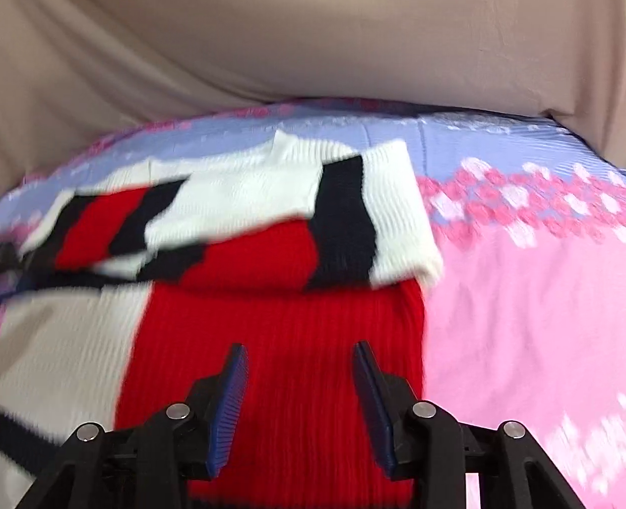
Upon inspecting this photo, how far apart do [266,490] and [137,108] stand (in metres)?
0.644

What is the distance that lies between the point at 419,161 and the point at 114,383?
37.8cm

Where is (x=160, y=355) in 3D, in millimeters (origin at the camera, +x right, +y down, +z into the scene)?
(-110, 72, 199)

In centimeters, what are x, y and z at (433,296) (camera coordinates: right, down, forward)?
(9.5, 3.2, 23.1)

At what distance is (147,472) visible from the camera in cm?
4.8

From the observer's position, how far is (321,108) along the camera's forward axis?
476 millimetres

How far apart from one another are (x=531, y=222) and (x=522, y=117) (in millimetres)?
261

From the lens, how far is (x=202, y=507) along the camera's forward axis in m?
0.129

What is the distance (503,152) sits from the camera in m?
0.349

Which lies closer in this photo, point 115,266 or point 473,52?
point 115,266

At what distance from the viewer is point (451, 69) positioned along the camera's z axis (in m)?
0.349

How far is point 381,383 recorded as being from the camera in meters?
0.090

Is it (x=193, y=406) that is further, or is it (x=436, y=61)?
(x=436, y=61)

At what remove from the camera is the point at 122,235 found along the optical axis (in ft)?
0.903

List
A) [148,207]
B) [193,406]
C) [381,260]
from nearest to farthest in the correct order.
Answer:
1. [193,406]
2. [381,260]
3. [148,207]

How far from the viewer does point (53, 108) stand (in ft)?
1.434

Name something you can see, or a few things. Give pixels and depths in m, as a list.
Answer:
- big tan curtain [297,26]: 0.329 m
- sweater [276,339]: 0.202 m
- bedsheet [549,299]: 0.214 m

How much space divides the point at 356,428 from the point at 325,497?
0.148 feet
